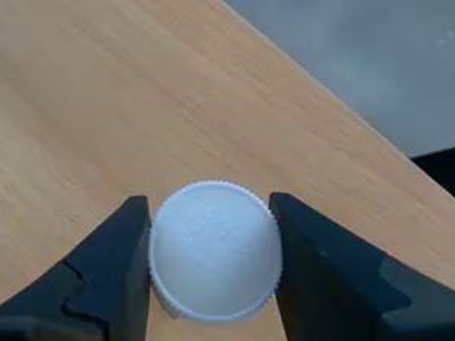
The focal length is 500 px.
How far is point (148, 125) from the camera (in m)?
0.16
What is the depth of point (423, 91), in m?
1.26
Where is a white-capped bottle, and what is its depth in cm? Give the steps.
Position in the image: (216, 250)
Endpoints: (215, 181), (215, 321)
Span in pixels = 321 - 181 = 140 px
Actual span ≈ 2.6 cm
Distance from the camera = focal length × actual span / span in pixels = 500 × 2.6 / 140 = 9.3 cm
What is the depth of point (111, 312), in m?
0.06
